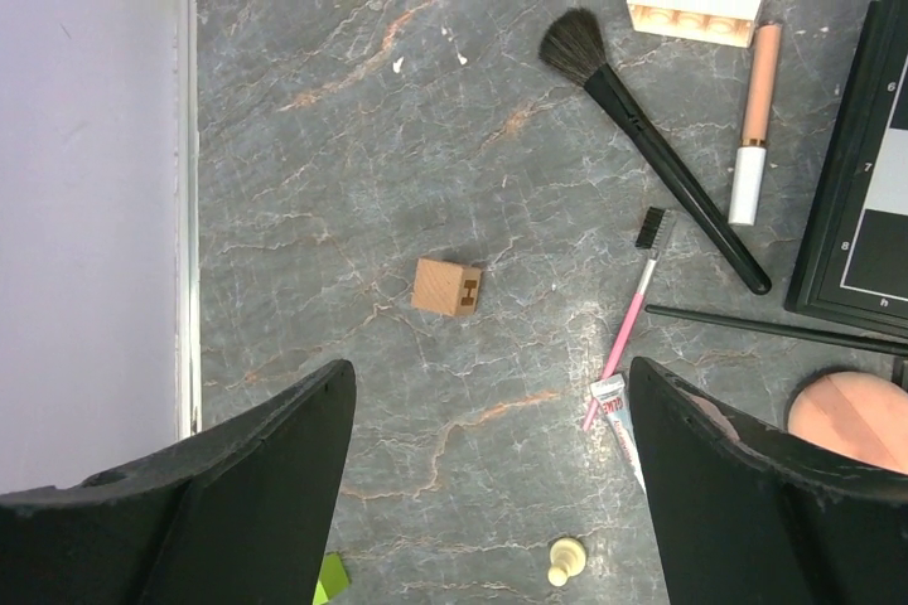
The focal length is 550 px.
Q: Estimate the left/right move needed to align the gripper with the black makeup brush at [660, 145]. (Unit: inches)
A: 3.6 inches to the right
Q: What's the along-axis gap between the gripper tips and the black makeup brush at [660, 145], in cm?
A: About 17.1 centimetres
